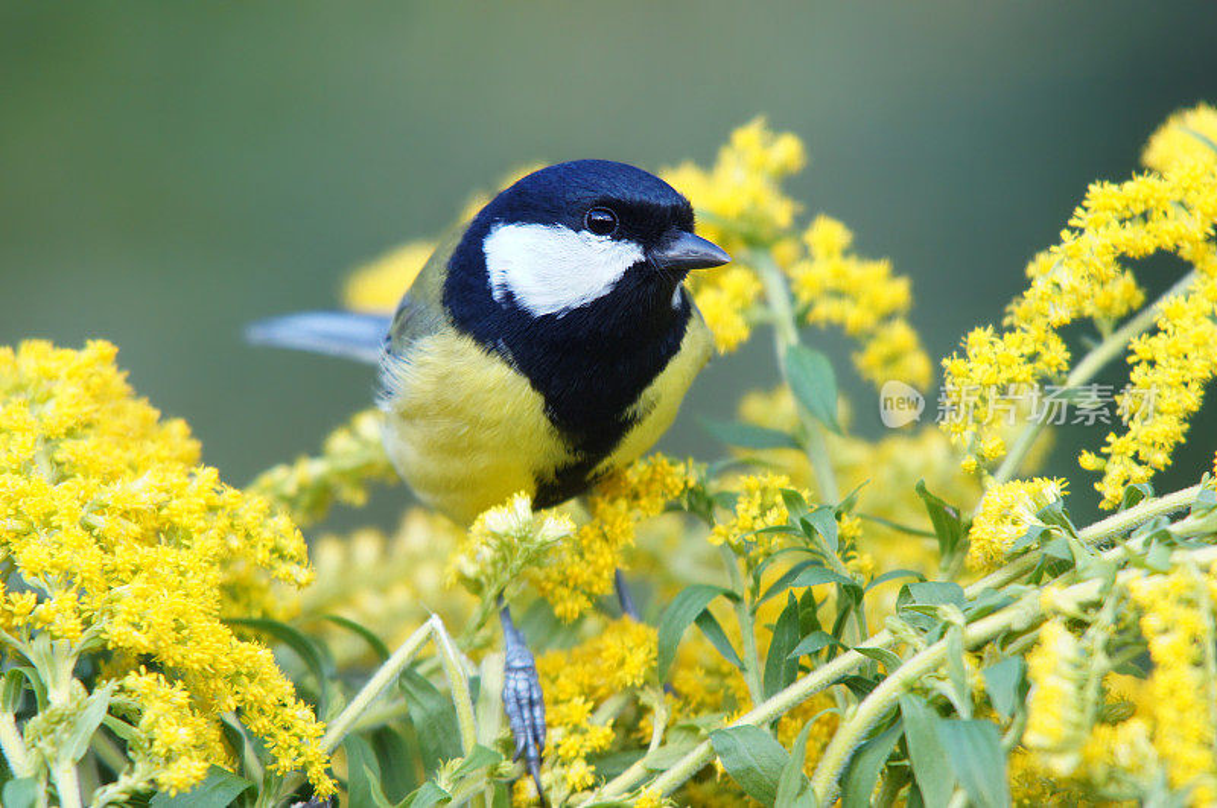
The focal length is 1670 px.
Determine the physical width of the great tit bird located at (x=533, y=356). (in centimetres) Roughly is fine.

6 cm

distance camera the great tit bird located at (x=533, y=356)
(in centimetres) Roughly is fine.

22 cm or so.

